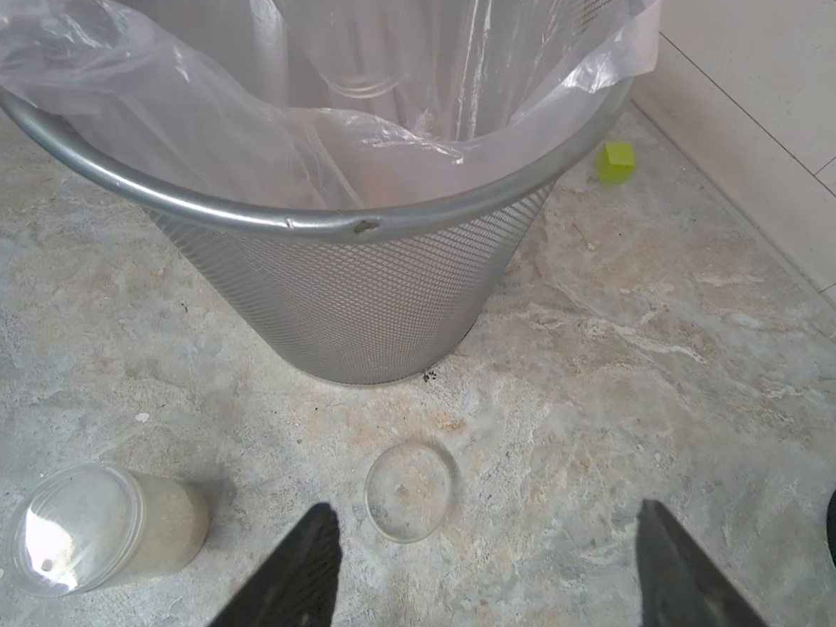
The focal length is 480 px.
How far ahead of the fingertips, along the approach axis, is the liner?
9.9 centimetres
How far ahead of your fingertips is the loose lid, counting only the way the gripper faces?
19.3 centimetres
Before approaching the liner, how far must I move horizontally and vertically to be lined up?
left by 13.8 centimetres / up by 8.2 centimetres
